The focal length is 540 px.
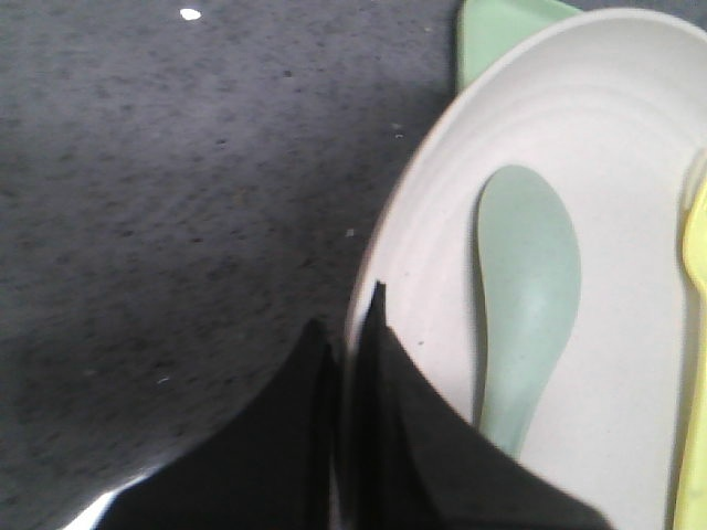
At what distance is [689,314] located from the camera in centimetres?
21.5

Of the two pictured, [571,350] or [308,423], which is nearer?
[308,423]

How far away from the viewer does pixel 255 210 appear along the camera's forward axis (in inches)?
9.27

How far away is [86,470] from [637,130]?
22.9 cm

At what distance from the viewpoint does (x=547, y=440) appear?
0.185 m

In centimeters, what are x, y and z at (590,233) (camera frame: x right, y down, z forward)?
(8.4, -0.2, 19.4)

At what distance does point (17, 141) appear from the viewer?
0.198 m

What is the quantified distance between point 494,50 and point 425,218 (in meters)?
0.205

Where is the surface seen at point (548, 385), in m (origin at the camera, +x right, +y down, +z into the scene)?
(0.066, 0.050, 0.186)

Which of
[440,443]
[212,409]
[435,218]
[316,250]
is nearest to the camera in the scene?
[440,443]

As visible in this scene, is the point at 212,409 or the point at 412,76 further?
the point at 412,76

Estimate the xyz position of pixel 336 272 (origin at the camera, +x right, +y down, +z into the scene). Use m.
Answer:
(-0.008, 0.015, 0.247)

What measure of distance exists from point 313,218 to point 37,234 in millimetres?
108

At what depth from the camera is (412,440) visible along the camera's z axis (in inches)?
2.91

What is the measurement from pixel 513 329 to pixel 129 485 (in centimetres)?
14.3

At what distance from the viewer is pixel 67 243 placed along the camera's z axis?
0.199 m

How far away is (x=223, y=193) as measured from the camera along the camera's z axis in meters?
0.230

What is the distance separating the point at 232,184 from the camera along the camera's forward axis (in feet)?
0.764

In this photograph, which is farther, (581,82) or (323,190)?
(323,190)

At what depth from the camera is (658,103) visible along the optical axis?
194 mm

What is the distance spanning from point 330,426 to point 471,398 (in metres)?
0.076

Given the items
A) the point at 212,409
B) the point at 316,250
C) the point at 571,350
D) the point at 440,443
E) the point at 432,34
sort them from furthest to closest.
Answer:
the point at 432,34, the point at 316,250, the point at 212,409, the point at 571,350, the point at 440,443

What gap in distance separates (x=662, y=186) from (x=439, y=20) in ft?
0.529
